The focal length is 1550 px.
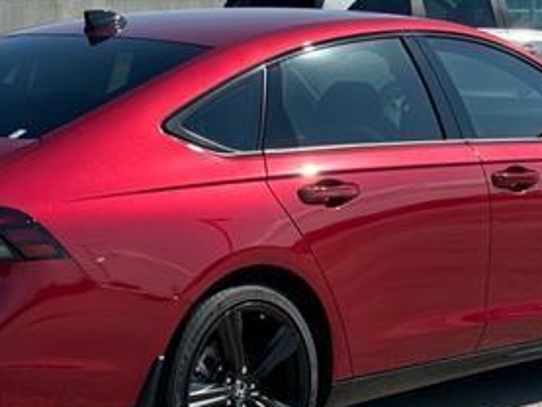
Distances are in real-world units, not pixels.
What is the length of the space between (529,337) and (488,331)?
0.86ft

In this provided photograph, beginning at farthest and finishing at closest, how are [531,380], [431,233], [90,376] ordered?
[531,380] → [431,233] → [90,376]

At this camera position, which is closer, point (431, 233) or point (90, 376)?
point (90, 376)

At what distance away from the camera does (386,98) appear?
18.1ft

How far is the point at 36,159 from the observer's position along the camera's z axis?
4497mm

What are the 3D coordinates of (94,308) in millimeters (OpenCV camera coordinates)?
(-504, 300, 4412)

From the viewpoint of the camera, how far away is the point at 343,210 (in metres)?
5.11

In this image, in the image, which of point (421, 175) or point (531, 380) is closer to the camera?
point (421, 175)

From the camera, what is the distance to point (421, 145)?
5495 mm

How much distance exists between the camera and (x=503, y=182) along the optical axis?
566 centimetres

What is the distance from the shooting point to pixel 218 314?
4710mm

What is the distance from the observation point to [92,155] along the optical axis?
15.0 feet

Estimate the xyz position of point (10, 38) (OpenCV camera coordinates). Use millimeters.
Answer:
(-973, -619, 5756)

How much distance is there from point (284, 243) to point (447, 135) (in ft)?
3.29

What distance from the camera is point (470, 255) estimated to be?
554 cm

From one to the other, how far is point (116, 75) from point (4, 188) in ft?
2.65

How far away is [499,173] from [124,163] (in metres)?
1.64

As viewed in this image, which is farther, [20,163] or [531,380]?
[531,380]

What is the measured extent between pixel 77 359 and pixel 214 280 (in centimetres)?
52

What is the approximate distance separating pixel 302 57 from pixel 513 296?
1.23 m

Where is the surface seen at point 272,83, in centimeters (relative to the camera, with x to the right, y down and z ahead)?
(1, -40, 517)

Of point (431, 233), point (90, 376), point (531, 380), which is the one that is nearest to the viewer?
point (90, 376)

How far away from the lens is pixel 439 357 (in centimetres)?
552
